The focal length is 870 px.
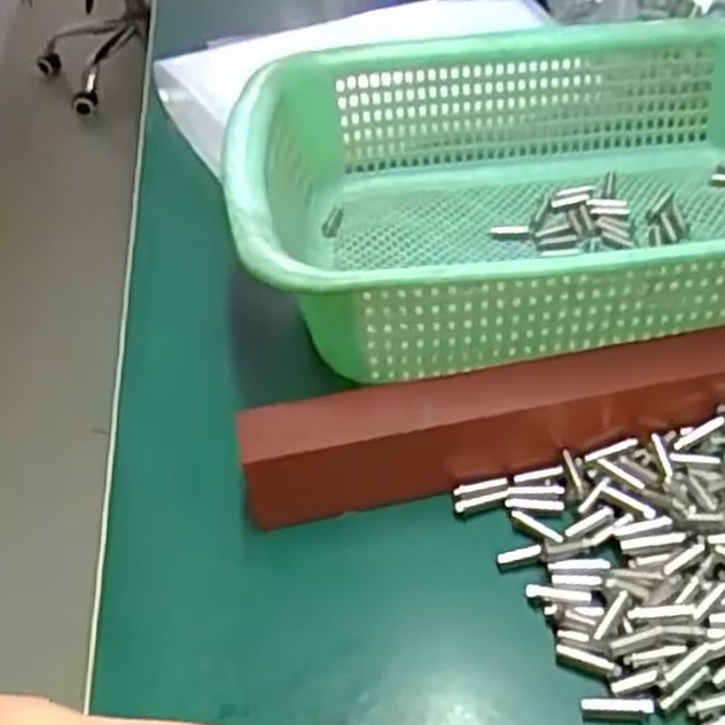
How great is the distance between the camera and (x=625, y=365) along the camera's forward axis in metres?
0.323

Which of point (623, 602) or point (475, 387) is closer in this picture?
point (623, 602)

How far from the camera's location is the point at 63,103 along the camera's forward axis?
2.633 m

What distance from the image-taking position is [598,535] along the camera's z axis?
0.998 feet

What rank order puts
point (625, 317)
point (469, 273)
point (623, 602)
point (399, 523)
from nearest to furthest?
point (623, 602)
point (469, 273)
point (625, 317)
point (399, 523)

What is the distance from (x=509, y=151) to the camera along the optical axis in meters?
0.492

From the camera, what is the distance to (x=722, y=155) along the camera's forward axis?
0.477 metres

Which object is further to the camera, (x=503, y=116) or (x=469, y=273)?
(x=503, y=116)

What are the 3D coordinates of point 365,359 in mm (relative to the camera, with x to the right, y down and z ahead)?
(2, -1, 349)

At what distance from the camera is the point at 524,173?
0.498 m

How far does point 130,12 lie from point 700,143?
2.359 meters

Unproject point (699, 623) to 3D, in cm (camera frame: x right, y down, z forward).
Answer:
(10.9, 8.4, 26.8)

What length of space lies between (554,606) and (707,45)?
1.094ft

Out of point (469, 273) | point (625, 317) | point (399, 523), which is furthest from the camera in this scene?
point (399, 523)

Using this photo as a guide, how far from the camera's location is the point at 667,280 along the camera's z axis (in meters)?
0.322

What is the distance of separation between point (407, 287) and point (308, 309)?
0.050m

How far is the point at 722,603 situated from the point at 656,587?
2.2 cm

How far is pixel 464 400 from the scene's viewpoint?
1.036 feet

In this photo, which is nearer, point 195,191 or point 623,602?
point 623,602

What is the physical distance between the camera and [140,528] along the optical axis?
3.113ft

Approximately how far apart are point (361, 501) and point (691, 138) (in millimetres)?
307

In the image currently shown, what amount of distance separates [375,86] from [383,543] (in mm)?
521

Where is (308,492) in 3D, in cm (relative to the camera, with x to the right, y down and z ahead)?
(-1.9, 4.7, 31.6)
